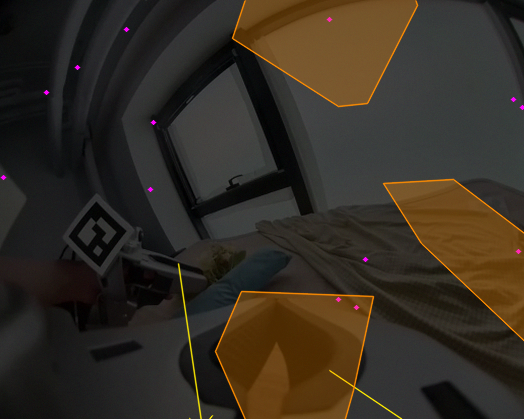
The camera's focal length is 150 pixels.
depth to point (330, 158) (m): 0.739
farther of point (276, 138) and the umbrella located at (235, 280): point (276, 138)
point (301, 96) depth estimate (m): 0.691
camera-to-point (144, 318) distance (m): 0.311
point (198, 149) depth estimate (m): 1.091
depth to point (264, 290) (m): 0.268
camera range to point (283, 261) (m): 0.276
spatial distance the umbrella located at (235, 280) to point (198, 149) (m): 1.110
